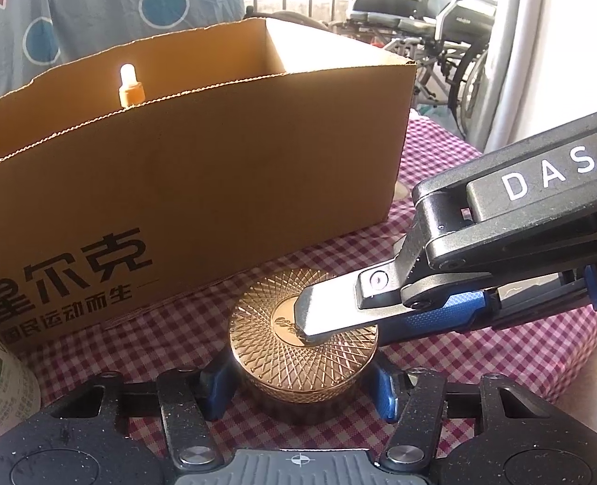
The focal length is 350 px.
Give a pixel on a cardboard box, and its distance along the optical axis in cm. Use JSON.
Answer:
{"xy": [170, 164], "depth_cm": 13.1}

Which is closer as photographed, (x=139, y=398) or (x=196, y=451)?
(x=196, y=451)

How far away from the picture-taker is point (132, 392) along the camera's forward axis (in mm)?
84

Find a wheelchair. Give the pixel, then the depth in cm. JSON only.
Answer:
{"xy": [418, 23], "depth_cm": 92.5}

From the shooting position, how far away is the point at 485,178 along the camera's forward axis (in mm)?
59

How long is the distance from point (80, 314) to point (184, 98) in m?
0.12

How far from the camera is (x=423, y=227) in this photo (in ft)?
0.22

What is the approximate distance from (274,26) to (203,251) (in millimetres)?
220

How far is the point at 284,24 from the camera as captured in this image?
0.25m

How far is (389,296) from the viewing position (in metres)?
0.09

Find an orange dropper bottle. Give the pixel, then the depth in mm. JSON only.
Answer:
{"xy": [131, 86], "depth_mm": 223}

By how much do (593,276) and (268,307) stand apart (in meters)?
0.11

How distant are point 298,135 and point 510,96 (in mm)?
1028

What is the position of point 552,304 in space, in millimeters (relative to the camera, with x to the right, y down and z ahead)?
(97, 21, 107)

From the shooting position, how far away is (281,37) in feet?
0.86

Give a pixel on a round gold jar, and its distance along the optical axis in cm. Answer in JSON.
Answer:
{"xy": [303, 337], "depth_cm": 11.4}

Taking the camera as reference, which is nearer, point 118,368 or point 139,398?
point 139,398

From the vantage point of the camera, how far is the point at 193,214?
0.498ft

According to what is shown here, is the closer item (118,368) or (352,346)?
(352,346)

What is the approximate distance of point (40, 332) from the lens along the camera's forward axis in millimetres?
145

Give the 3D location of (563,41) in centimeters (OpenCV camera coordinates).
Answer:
(71.5, -57.2, 63.7)
